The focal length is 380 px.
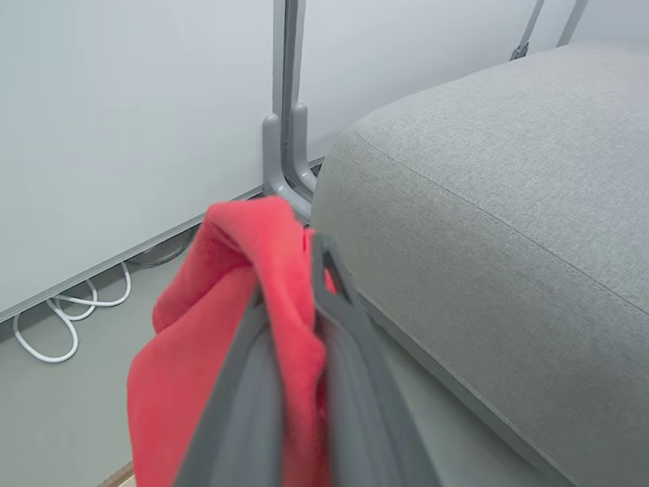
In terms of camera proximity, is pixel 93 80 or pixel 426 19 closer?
pixel 93 80

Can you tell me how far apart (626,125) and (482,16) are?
71.2 cm

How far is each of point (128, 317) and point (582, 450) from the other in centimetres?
66.1

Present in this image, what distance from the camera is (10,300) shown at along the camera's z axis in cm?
54.6

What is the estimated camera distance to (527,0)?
1.159m

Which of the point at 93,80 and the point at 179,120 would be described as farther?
the point at 179,120

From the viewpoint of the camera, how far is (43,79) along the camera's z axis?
1.380 feet

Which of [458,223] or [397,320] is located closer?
[458,223]

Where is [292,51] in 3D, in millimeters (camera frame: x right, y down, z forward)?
(-59, -349, 664)

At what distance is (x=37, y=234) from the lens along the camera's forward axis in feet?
1.713

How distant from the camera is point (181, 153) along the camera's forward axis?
621 mm

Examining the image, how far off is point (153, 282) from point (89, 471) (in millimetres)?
315

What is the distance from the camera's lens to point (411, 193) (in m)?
0.449

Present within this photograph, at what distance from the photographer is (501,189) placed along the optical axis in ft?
1.339

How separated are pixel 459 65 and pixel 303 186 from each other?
0.661 meters

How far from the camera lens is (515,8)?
3.732ft

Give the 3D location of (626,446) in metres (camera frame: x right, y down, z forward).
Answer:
(0.276, 0.186, 0.353)

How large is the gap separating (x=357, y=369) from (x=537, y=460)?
52.4 cm

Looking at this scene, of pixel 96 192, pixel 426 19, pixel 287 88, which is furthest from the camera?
pixel 426 19

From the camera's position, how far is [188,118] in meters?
0.593

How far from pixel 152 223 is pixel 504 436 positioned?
0.626 metres

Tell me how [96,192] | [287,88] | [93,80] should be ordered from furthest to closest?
1. [287,88]
2. [96,192]
3. [93,80]

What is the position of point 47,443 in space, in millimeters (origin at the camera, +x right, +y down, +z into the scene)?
(-378, 275, 504)
